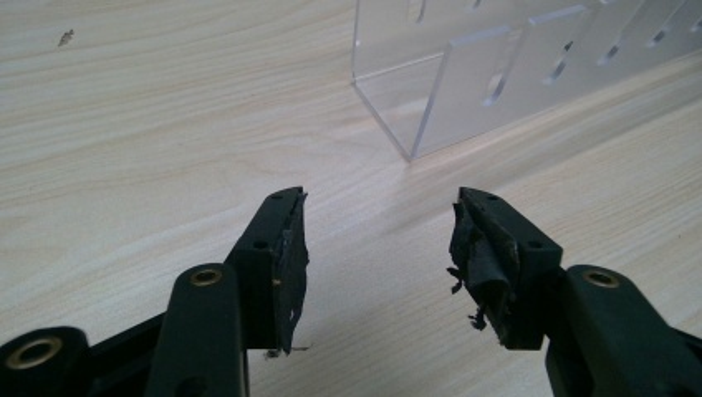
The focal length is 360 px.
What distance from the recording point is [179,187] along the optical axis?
0.555 feet

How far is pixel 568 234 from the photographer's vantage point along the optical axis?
170 millimetres

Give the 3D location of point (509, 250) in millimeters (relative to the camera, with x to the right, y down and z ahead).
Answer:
(34, 11, 76)

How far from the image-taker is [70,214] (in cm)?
15.8

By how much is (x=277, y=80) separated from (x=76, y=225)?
126mm

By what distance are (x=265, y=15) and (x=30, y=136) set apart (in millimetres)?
154

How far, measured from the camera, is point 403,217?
0.169 m

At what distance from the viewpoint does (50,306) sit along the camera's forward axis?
13.7 centimetres

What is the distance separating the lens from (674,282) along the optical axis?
160 mm

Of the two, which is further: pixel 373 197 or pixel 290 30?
pixel 290 30

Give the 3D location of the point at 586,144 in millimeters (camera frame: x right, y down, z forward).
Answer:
(134, -30, 201)

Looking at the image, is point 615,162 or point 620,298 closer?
point 620,298

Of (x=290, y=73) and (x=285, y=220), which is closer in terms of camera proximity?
(x=285, y=220)

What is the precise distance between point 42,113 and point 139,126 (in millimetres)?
52

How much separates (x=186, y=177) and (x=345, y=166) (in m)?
0.077

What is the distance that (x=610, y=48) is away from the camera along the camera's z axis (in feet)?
0.601

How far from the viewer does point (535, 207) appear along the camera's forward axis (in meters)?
0.176
